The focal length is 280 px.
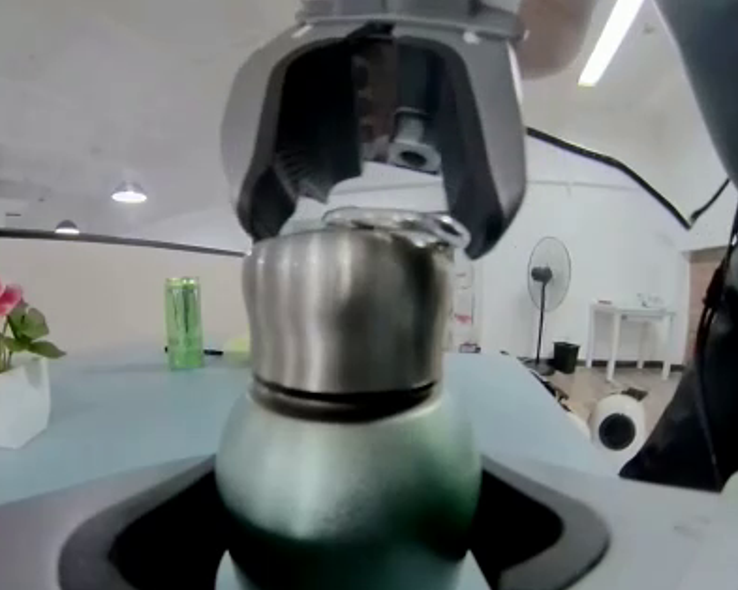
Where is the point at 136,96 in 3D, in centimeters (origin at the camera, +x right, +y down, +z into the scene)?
(-264.3, -243.1, 235.3)

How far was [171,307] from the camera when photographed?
1.253 feet

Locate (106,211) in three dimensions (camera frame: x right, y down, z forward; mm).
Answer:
(-5083, -1785, 4162)

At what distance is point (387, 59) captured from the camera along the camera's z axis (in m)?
0.112

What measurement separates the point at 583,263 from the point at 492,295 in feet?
3.583

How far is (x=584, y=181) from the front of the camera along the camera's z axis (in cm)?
277.1

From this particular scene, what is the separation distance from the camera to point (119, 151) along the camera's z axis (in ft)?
10.009

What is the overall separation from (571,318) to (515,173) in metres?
3.613

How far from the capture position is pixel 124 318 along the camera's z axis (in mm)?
532

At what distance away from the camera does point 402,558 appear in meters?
0.062

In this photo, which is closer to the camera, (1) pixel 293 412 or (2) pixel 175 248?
(1) pixel 293 412

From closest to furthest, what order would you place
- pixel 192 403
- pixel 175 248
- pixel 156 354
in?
pixel 192 403, pixel 156 354, pixel 175 248

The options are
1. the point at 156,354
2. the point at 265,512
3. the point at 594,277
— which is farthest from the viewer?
the point at 594,277

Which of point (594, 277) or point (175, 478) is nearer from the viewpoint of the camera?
point (175, 478)

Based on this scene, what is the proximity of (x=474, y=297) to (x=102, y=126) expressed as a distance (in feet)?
17.293

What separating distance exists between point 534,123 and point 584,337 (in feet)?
8.093

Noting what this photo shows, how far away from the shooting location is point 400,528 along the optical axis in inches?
2.45

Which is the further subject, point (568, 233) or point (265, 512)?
point (568, 233)

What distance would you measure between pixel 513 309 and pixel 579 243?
105.7 cm

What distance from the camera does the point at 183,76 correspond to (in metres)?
2.365

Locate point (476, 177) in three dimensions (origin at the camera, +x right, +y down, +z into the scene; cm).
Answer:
(2.9, -3.2, 7.3)

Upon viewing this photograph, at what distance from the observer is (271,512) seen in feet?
0.204
